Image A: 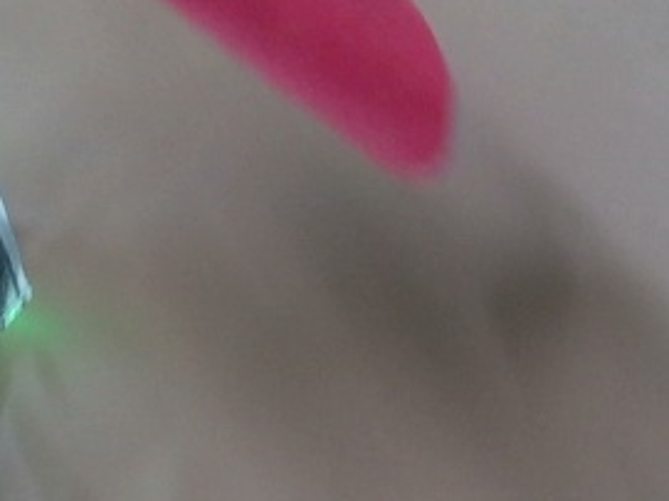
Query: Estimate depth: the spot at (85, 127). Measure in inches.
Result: 41.1 in
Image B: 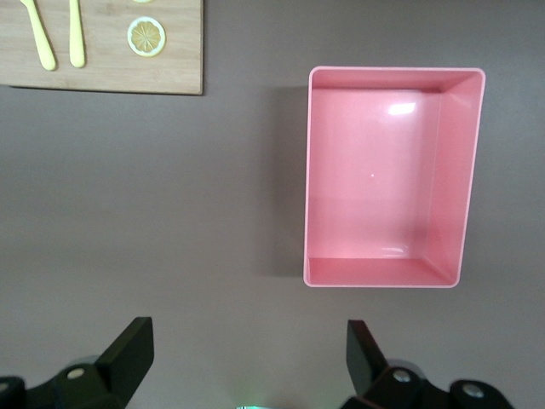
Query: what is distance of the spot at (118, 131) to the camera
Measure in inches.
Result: 22.1 in
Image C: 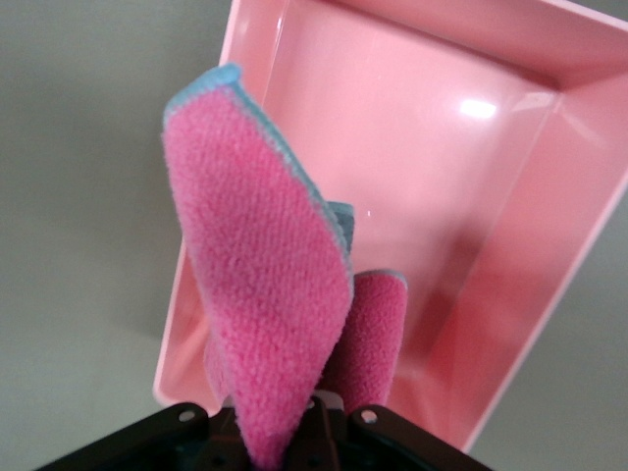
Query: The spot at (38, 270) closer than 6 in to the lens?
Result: no
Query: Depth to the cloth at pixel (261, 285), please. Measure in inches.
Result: 4.3 in
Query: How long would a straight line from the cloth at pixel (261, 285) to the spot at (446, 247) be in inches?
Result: 10.4 in
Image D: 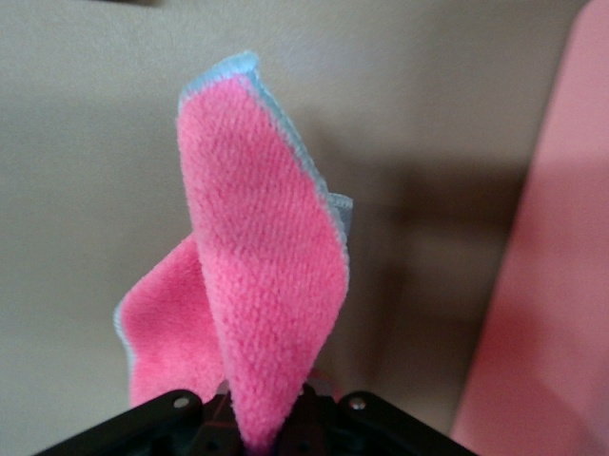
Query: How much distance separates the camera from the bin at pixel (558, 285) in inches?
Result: 6.8 in
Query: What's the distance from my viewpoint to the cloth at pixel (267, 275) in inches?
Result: 4.3 in
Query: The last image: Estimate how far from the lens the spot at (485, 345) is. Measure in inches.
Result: 7.6 in
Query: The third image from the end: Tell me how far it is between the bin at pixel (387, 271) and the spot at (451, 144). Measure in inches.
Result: 9.0 in
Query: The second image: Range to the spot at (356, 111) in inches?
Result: 21.7 in
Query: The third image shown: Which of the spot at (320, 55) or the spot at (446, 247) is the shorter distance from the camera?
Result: the spot at (320, 55)
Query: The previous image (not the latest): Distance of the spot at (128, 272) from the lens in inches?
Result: 14.1 in
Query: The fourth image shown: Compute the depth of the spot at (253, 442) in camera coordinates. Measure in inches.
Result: 3.9 in
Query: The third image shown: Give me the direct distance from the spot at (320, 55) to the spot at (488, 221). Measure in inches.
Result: 7.7 in
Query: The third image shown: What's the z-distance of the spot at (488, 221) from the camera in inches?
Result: 12.9 in
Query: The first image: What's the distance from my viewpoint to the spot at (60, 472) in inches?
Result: 36.0 in
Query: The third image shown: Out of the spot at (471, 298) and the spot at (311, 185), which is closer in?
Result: the spot at (311, 185)
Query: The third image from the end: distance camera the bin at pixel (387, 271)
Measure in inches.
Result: 21.6 in
